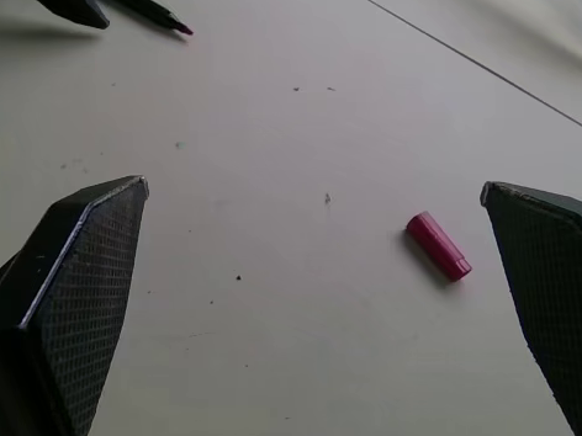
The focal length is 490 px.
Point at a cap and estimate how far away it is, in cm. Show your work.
Pixel: (438, 246)
Edges: (413, 216), (464, 276)
Span in the image = √((464 - 413)² + (276 - 216)²) = 79 px
Actual span ≈ 3.3 cm
Distance from the camera = focal length · actual span / span in the image = 490 · 3.3 / 79 = 20.5 cm
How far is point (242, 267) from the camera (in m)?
0.20
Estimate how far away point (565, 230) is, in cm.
7.4
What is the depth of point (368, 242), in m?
0.21
